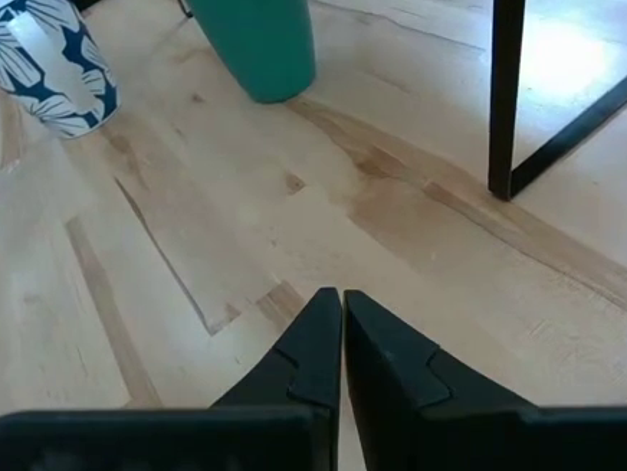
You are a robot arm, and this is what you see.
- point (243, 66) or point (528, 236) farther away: point (243, 66)
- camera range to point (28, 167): 377 millimetres
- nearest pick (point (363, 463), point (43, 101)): point (363, 463)
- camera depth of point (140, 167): 327 millimetres
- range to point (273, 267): 236 millimetres
